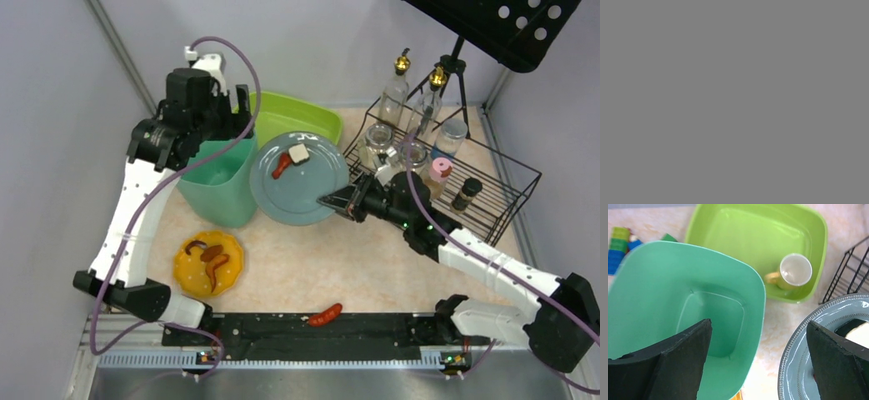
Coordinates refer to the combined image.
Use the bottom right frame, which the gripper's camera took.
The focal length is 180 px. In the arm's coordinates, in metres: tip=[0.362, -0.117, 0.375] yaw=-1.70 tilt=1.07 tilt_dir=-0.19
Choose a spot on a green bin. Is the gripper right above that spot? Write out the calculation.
Green bin: at (663, 285)
Where the gripper would land: (743, 333)
Gap right in the image ≈ -0.168 m
Gap up in the image ≈ 0.091 m
Image right, in the arm's axes = (cos(yaw), sin(yaw)) = (cos(-1.70), sin(-1.70)) = (-0.129, -0.992)
Image up, in the arm's axes = (-sin(yaw), cos(yaw)) = (0.992, -0.129)
Move = gap right * image right + gap up * image up = -0.168 * (-0.129, -0.992) + 0.091 * (0.992, -0.129) = (0.112, 0.155) m
New position = tip + move = (0.362, -0.117) + (0.112, 0.155) = (0.474, 0.038) m
Distance to move = sqrt(0.112^2 + 0.155^2) = 0.191 m
Lined up (within 0.02 m)? 0.191 >= 0.02, so no
